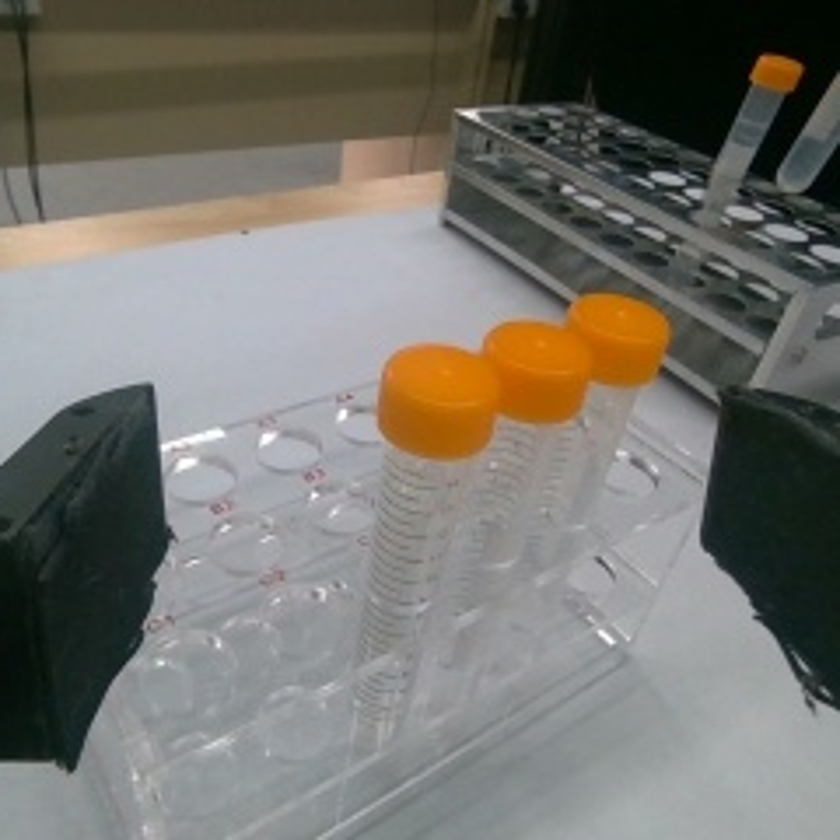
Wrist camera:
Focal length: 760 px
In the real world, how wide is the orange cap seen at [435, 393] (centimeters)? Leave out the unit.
2.0
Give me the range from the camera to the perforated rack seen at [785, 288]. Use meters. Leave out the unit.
0.302
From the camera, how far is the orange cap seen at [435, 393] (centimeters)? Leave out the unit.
12.6
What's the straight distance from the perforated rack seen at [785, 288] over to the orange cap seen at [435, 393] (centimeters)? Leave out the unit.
24.1
